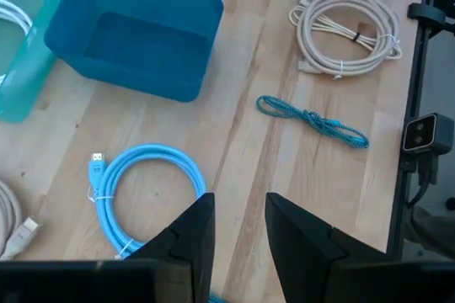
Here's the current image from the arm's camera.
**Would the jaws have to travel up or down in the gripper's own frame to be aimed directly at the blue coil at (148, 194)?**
down

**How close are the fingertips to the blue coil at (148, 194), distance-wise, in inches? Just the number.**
9.6

